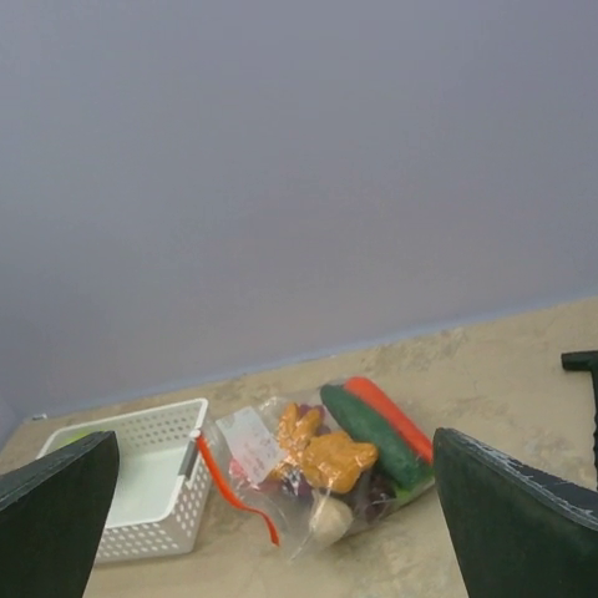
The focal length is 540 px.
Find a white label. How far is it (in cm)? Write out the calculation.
Position in the image: (256, 449)
Opposite edges: (233, 455), (268, 431)
Size in pixels = √((268 − 233)² + (455 − 431)²) = 42 px
Actual size ≈ 5.1 cm
Distance from the camera = focal length × actual size / size in pixels = 540 × 5.1 / 42 = 65.6 cm
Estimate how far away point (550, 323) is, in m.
0.77
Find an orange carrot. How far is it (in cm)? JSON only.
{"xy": [359, 385], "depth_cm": 68.7}
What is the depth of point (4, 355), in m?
1.06
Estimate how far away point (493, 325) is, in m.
0.81
